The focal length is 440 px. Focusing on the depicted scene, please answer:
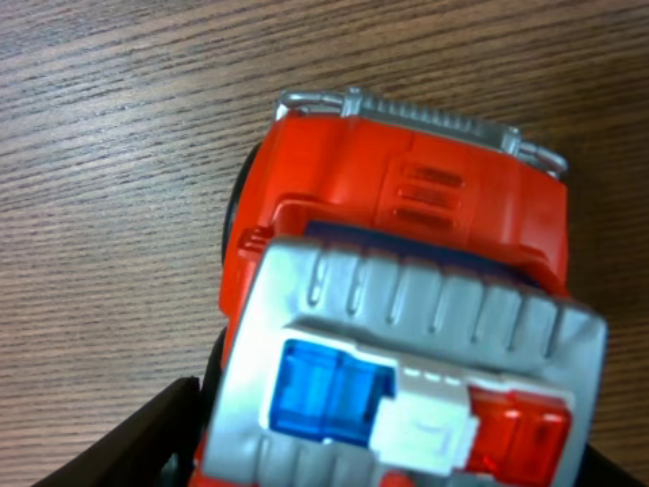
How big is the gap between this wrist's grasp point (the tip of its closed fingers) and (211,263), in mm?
48

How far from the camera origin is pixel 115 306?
0.395ft

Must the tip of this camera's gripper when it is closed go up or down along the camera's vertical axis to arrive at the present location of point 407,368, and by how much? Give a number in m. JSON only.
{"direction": "up", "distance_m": 0.018}

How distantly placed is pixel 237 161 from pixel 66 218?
4.8 centimetres

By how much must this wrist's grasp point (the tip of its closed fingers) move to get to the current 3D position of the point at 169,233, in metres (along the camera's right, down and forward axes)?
(-0.043, -0.037, 0.020)

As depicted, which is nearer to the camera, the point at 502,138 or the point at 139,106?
the point at 502,138

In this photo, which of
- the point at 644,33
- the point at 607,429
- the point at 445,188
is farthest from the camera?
the point at 607,429

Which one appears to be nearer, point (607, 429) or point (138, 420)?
point (138, 420)

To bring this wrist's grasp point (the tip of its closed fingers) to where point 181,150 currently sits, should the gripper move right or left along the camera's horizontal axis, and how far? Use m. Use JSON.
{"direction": "left", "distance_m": 0.039}

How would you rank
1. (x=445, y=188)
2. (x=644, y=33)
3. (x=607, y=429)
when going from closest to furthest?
(x=445, y=188) → (x=644, y=33) → (x=607, y=429)

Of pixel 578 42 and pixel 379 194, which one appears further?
pixel 578 42

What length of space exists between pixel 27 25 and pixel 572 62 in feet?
0.421

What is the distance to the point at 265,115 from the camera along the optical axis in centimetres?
10.6

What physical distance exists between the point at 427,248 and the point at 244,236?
2.9 centimetres

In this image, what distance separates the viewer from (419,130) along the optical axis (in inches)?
2.91

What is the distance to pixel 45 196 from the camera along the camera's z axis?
0.115m

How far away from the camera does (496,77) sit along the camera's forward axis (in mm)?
100

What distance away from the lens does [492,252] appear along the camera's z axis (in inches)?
2.67

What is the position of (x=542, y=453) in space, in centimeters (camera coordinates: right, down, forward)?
(2.8, 2.7, 5.5)

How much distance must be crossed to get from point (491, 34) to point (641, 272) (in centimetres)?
7.0

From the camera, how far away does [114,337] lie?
0.401ft

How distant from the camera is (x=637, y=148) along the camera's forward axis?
0.101m

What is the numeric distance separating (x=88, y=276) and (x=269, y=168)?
7.4 centimetres

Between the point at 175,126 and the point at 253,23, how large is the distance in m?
0.031

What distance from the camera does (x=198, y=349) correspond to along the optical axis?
12.1 cm

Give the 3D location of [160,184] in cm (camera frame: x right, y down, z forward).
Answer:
(-4.1, -1.5, 11.2)

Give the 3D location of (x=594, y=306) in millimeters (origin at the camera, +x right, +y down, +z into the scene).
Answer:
(70, 16, 110)
